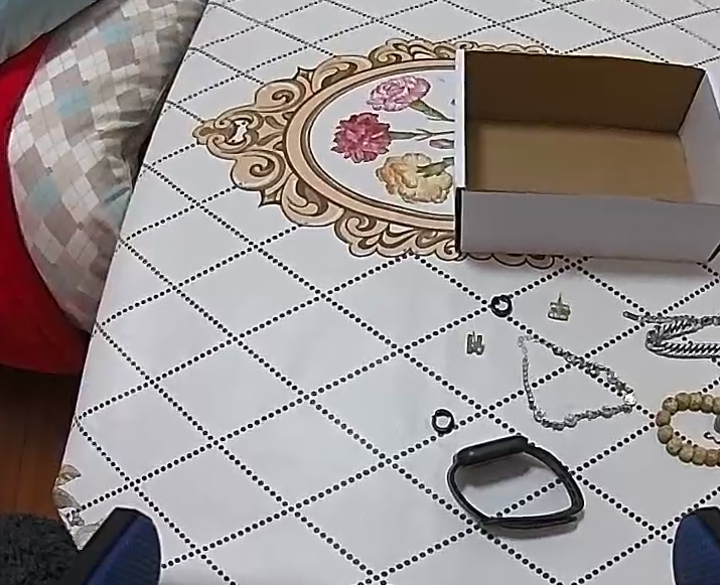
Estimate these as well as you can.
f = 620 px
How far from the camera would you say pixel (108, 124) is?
503 millimetres
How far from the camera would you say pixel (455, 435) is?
346 millimetres
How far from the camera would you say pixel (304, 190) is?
435 millimetres
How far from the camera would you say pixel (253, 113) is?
476 millimetres
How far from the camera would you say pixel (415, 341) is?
375 millimetres
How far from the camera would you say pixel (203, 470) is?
355 millimetres
